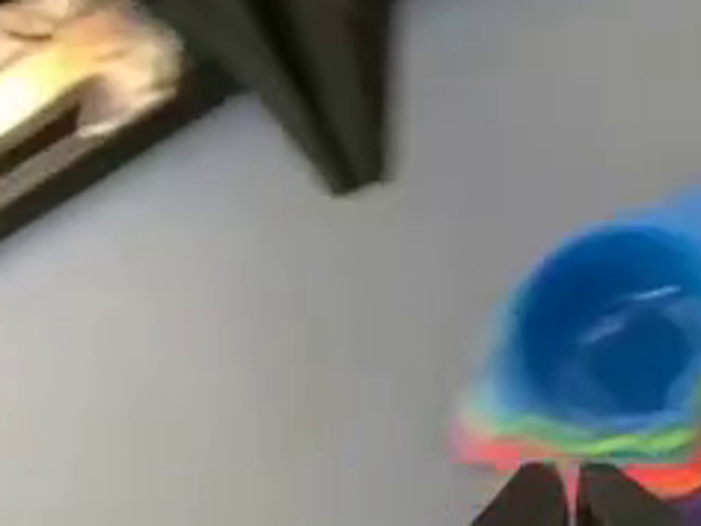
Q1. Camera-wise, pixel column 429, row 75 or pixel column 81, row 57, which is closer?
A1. Pixel column 429, row 75

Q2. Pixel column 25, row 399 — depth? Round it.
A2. 48 cm

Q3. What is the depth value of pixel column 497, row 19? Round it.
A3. 45 cm

